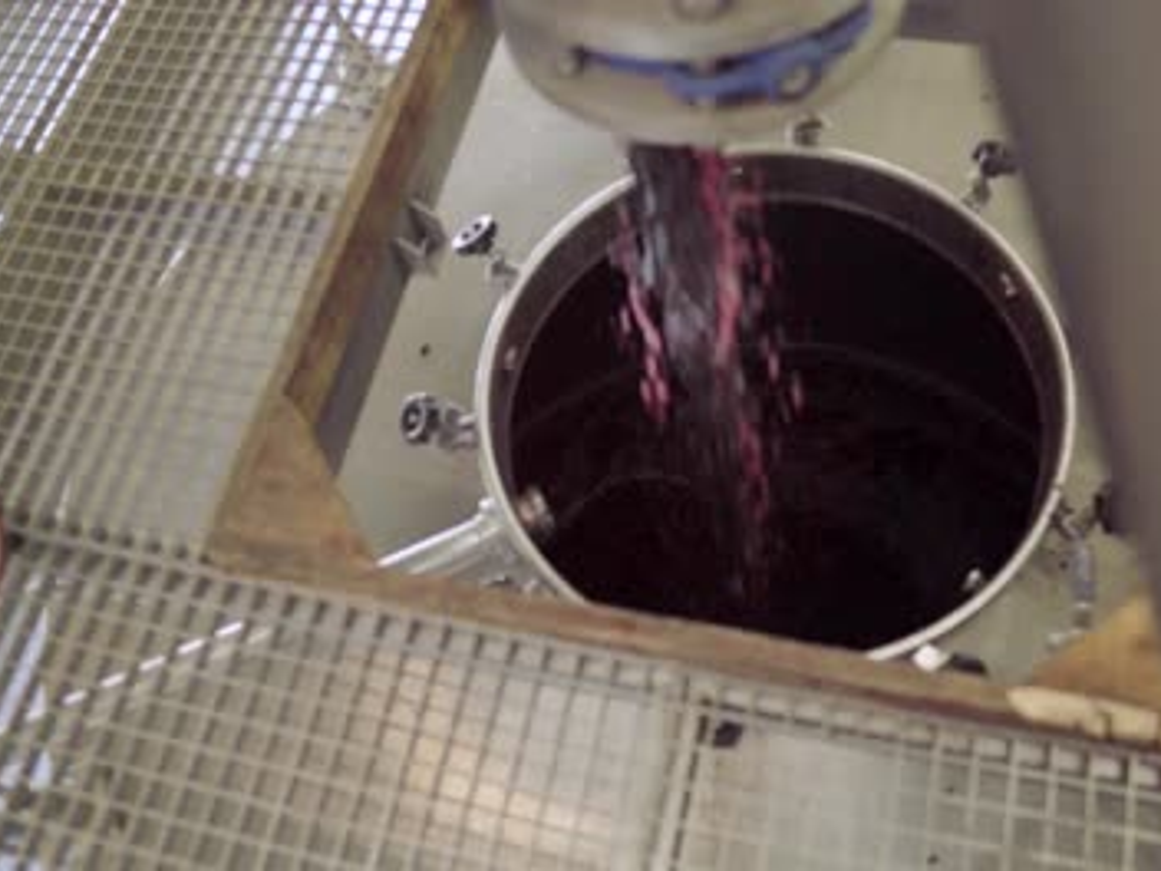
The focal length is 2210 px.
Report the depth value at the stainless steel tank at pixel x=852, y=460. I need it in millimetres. about 2667 mm
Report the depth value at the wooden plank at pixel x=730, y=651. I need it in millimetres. about 1747 mm
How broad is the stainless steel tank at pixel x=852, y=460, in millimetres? about 563 mm
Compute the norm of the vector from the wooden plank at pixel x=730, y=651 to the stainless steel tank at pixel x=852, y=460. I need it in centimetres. about 94.8 cm
